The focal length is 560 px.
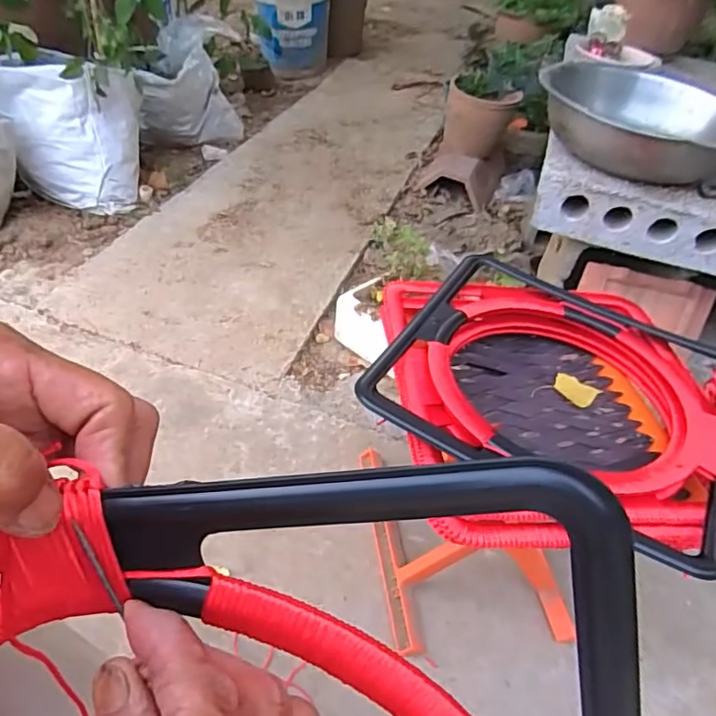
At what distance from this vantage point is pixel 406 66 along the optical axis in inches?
98.51

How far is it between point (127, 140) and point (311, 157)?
0.576 metres

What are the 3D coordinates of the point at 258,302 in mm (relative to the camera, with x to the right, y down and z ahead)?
(-222, -114, 1221)

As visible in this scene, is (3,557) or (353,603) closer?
(3,557)

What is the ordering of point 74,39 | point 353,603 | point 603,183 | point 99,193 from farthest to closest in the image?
point 74,39 > point 99,193 > point 603,183 > point 353,603

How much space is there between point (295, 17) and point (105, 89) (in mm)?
1131

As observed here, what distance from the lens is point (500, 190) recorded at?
1.809 metres

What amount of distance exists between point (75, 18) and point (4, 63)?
0.438 meters

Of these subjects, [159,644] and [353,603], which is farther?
[353,603]

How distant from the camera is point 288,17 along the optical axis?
2229 mm

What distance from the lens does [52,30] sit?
5.502 ft

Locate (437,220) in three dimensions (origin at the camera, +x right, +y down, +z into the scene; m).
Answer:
(0.217, -0.381, 1.646)

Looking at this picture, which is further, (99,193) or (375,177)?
(375,177)

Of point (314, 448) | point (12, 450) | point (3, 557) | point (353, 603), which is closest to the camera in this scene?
point (12, 450)

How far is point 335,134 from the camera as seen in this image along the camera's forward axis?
191.4 cm

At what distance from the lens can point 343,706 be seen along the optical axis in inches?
25.55

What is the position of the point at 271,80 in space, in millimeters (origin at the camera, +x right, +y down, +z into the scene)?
(-339, -1036, 2200)

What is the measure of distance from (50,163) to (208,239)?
42.5 centimetres

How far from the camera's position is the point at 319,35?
89.32 inches

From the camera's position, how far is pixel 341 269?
1360 millimetres

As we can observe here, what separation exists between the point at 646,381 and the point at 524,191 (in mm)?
1302

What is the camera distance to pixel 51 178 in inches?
54.82

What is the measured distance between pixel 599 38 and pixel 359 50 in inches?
62.75
